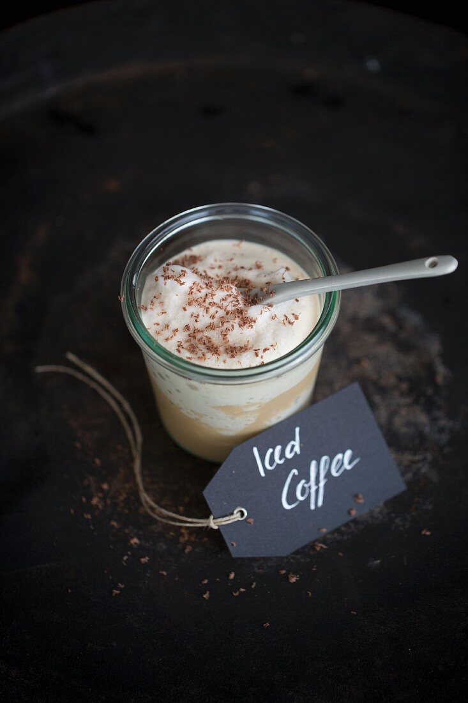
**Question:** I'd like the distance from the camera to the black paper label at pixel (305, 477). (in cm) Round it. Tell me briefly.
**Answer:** 44cm.

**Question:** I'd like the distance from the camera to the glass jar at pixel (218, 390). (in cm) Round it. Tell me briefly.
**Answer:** 41cm.

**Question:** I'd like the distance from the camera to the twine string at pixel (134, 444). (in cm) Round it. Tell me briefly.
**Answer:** 47cm.

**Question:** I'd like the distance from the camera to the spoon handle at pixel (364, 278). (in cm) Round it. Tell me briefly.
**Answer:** 39cm.

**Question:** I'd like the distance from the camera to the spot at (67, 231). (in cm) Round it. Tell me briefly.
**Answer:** 53cm.

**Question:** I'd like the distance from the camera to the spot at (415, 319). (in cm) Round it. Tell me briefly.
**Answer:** 51cm.

